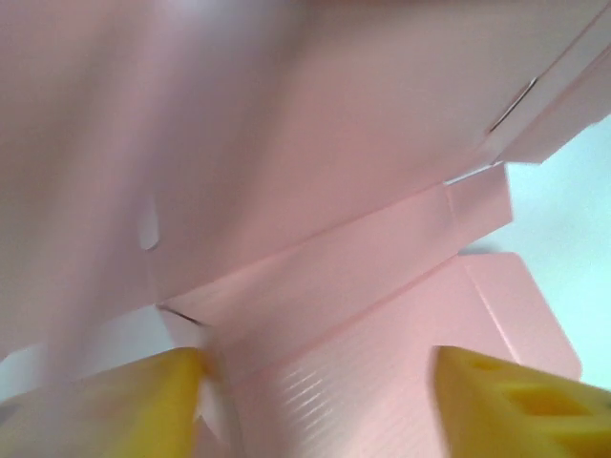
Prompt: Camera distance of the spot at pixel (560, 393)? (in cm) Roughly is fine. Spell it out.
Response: Seven centimetres.

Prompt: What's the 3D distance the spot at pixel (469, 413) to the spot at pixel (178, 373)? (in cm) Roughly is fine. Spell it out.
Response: Six centimetres.

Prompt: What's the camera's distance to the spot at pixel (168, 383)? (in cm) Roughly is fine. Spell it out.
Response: Eight centimetres.

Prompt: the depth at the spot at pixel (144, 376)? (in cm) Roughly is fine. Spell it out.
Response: Eight centimetres.

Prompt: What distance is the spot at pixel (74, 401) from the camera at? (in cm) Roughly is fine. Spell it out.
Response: Seven centimetres.

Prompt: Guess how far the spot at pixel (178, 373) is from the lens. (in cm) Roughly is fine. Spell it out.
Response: Eight centimetres.

